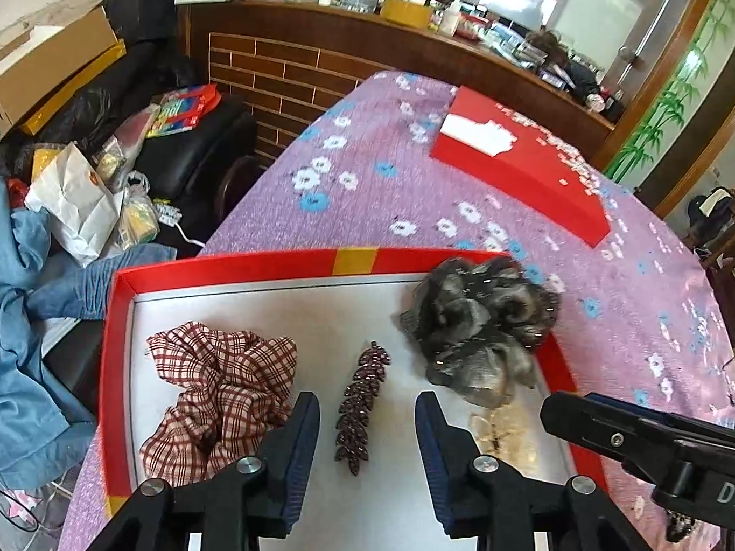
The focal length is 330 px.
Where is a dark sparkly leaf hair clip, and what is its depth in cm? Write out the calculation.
Pixel: (363, 409)
Edges: (346, 463), (374, 341)
Apparent size = sqrt((374 - 346)^2 + (463 - 341)^2) = 125 px
Actual size ≈ 6.5 cm
Depth = focal length * actual size / apparent size = 330 * 6.5 / 125 = 17.2 cm
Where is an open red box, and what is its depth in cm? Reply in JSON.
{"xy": [121, 333], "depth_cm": 13.8}
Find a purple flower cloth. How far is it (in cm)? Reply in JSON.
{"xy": [425, 182], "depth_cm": 29.9}
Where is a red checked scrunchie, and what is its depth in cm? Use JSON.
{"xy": [221, 387], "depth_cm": 12.6}
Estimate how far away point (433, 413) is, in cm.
10.5
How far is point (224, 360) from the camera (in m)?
0.133
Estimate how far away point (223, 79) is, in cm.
71.2
